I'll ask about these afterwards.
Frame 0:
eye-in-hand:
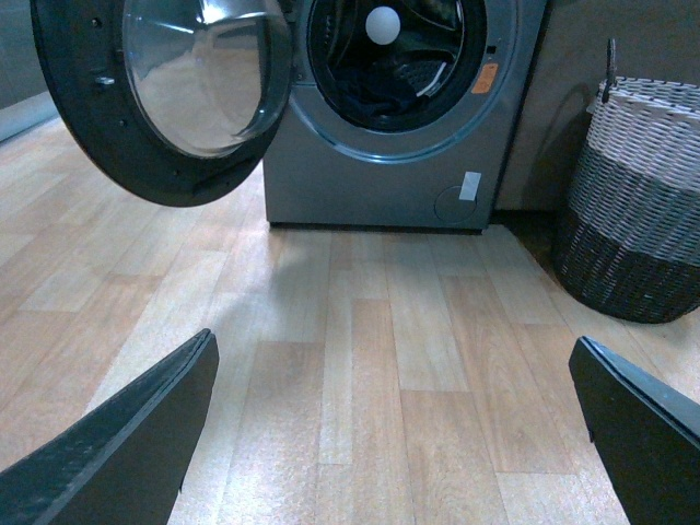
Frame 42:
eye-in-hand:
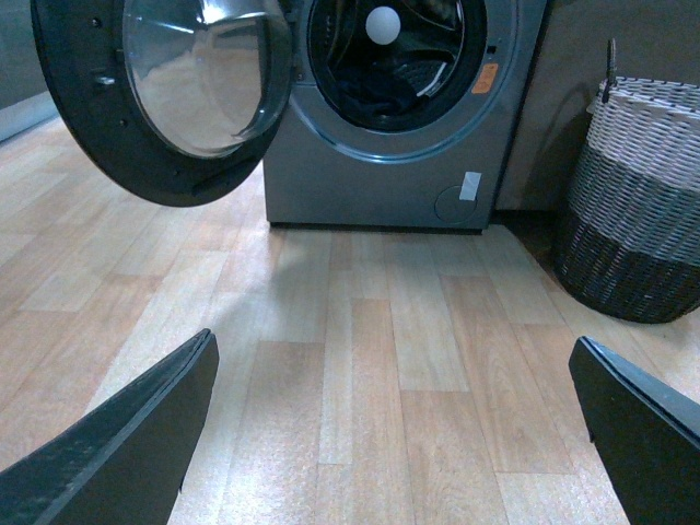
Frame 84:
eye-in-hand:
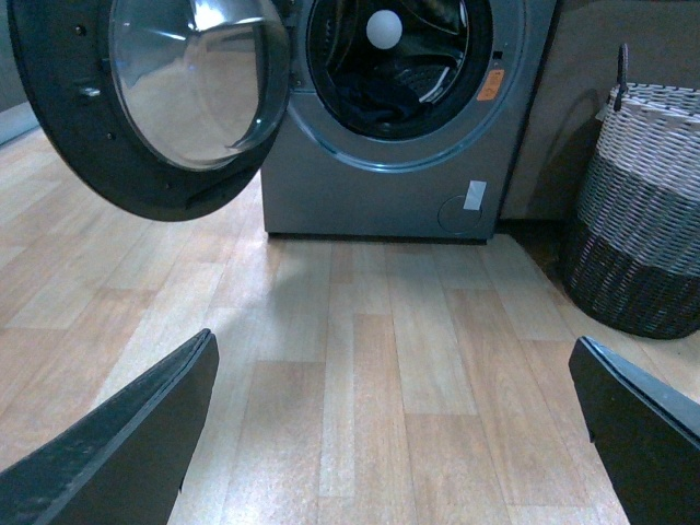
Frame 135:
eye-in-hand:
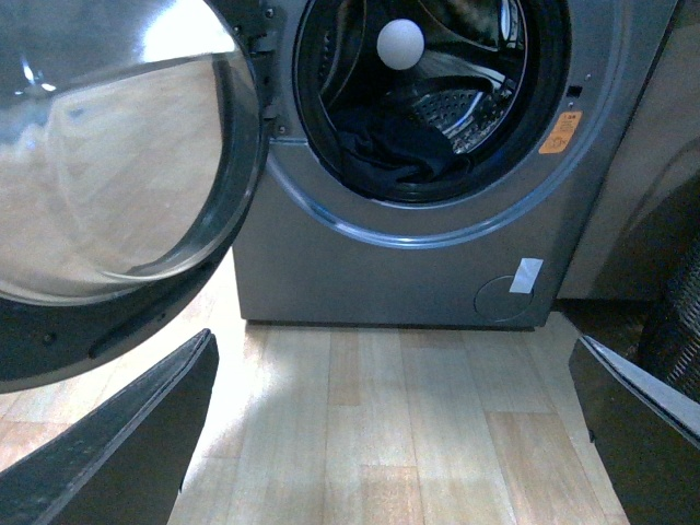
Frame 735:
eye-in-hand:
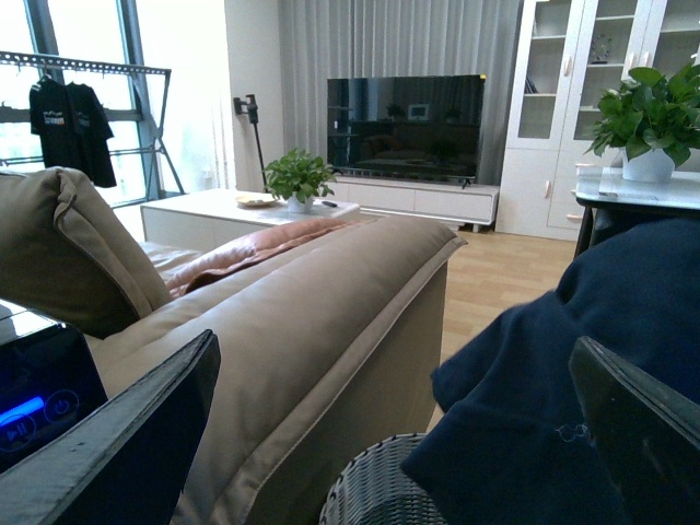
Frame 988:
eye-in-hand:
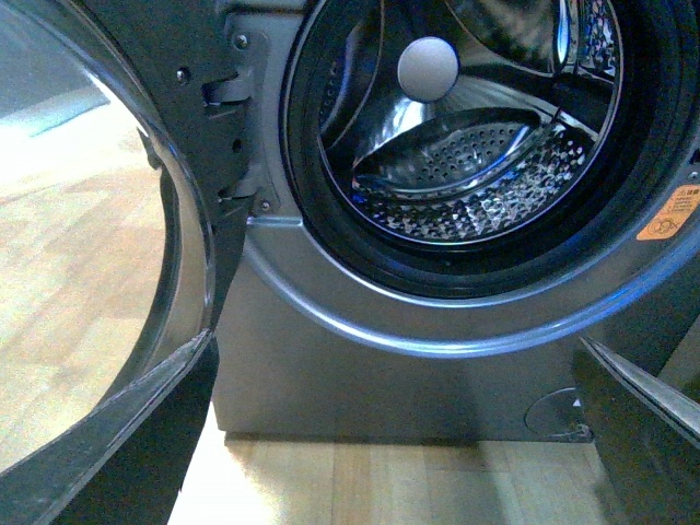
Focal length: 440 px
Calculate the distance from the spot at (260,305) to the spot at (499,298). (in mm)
about 271 millimetres
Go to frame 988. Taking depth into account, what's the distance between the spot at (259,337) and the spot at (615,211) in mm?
about 412 millimetres
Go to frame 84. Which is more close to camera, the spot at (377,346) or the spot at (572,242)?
the spot at (377,346)
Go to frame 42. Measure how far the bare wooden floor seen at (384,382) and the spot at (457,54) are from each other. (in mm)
about 715 millimetres
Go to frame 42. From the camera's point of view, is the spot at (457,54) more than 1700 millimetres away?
nope
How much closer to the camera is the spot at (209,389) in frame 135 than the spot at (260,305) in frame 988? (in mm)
394 millimetres
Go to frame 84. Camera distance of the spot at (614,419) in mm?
about 87 millimetres
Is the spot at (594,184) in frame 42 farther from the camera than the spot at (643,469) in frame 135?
yep
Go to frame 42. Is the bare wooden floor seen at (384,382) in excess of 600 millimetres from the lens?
yep
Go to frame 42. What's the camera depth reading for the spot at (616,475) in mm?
about 87 millimetres
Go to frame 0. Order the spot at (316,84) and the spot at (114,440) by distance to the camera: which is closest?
the spot at (114,440)
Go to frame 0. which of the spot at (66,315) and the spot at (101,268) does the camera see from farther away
the spot at (101,268)
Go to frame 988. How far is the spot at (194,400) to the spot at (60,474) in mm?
about 30 millimetres
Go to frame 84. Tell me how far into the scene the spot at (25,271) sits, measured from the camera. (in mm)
about 962 millimetres
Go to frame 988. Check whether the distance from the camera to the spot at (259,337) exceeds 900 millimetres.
nope
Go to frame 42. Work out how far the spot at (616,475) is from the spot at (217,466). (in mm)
about 637 millimetres
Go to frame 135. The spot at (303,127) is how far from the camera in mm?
about 658 millimetres
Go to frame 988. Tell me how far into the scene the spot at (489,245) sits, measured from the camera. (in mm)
about 531 millimetres
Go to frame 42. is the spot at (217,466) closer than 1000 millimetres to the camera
yep
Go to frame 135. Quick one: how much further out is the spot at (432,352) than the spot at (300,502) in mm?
about 239 millimetres
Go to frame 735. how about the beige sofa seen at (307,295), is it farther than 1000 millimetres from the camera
nope
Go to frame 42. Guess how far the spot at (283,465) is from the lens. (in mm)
about 632 millimetres
